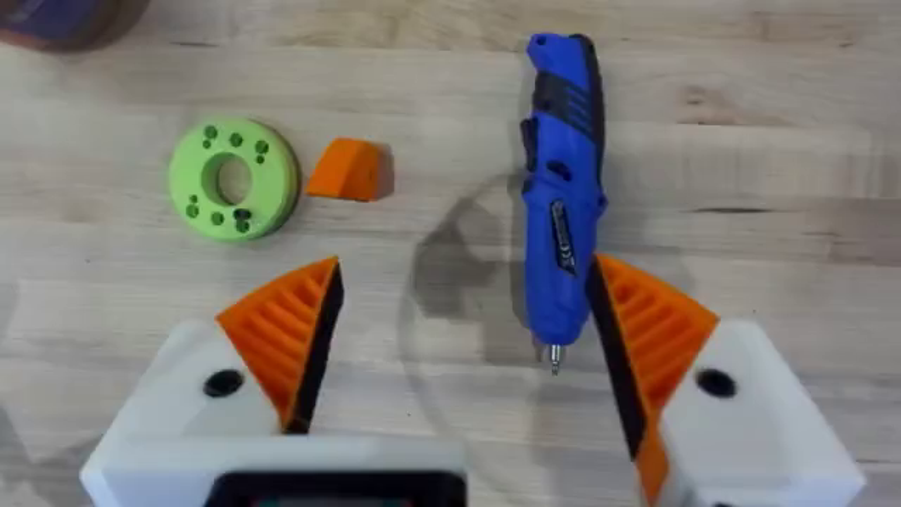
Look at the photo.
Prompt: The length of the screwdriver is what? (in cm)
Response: ~20.1 cm

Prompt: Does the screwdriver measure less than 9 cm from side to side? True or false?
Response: True

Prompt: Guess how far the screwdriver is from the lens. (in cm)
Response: ~32.9 cm

